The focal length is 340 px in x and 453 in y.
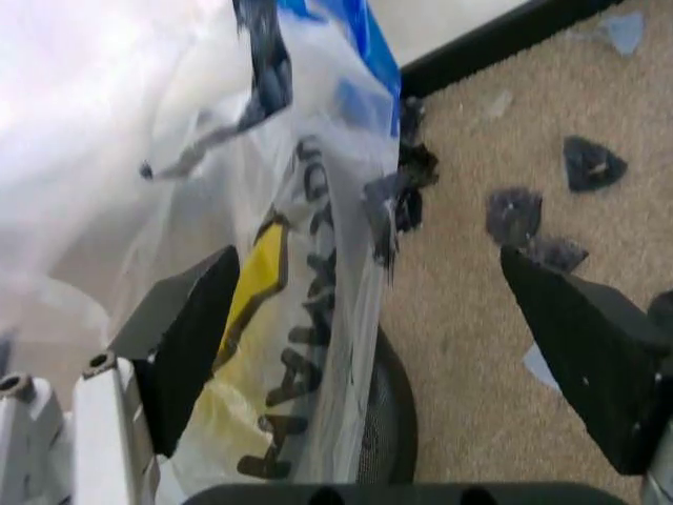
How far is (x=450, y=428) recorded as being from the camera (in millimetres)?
347

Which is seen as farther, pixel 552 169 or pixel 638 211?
pixel 552 169

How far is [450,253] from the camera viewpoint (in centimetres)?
41.5

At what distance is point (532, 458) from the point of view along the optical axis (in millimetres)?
308

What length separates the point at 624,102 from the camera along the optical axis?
386 millimetres

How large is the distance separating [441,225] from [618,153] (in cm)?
19.5

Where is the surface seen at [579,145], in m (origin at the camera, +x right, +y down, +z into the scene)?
(0.279, -0.093, 0.382)

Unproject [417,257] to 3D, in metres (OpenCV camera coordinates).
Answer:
(0.107, 0.002, 0.432)

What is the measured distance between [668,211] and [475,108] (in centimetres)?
22.7

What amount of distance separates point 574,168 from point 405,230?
197 mm

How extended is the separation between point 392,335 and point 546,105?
29.2 cm

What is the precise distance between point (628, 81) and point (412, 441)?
0.40 metres

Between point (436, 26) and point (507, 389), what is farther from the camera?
point (436, 26)

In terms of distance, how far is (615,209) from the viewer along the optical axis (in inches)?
13.82

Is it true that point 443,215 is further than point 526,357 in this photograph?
Yes

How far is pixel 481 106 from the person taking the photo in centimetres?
46.8

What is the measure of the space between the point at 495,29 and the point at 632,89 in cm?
16.5

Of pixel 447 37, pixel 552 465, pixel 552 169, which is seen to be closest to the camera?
pixel 552 465

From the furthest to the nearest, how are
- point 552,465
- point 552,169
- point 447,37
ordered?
1. point 447,37
2. point 552,169
3. point 552,465

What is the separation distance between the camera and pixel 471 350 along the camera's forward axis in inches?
14.37

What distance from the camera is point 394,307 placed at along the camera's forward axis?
0.42 m

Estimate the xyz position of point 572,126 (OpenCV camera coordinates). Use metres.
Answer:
(0.285, -0.115, 0.403)

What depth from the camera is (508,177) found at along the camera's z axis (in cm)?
41.7
